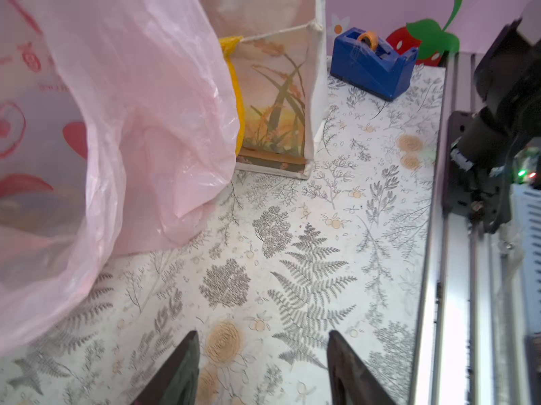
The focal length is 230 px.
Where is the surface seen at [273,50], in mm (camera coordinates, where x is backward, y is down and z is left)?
(-193, -117, -2)

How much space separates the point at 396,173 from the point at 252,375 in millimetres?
318

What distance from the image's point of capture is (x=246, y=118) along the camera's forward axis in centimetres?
28.2

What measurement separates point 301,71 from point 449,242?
0.858 feet

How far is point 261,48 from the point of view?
0.19 metres

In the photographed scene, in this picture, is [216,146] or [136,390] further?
[136,390]

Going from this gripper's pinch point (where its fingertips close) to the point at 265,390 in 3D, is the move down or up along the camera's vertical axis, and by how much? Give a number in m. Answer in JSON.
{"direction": "down", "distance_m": 0.119}

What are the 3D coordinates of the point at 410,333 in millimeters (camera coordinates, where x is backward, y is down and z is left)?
(-235, 128, -146)

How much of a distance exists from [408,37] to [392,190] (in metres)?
0.41

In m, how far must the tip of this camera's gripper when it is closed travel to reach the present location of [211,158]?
0.16

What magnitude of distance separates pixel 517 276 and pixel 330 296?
0.21 meters

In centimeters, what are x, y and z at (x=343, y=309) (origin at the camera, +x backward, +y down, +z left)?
(-25.1, 11.3, -8.1)

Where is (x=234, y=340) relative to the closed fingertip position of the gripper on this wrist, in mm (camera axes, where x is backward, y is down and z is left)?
(-150, 87, 37)

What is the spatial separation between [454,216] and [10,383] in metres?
0.56

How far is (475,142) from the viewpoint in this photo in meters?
0.31

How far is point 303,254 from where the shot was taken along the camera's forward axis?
28.9 centimetres

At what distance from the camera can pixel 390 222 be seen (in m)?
0.31

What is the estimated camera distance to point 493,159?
30.5 cm

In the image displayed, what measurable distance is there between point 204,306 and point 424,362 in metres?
0.24

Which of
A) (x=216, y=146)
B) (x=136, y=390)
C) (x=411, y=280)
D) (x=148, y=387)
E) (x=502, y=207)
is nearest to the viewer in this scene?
(x=148, y=387)

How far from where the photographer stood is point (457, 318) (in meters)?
0.24

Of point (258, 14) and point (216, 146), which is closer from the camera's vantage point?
point (216, 146)

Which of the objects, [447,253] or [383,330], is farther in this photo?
[447,253]

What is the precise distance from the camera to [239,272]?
28.3 centimetres

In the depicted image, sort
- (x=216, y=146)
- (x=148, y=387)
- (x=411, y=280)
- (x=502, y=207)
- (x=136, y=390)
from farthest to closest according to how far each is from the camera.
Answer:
1. (x=502, y=207)
2. (x=411, y=280)
3. (x=136, y=390)
4. (x=216, y=146)
5. (x=148, y=387)

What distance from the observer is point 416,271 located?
26.9 centimetres

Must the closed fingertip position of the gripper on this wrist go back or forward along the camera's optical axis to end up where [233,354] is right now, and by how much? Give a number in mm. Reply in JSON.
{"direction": "forward", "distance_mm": 143}
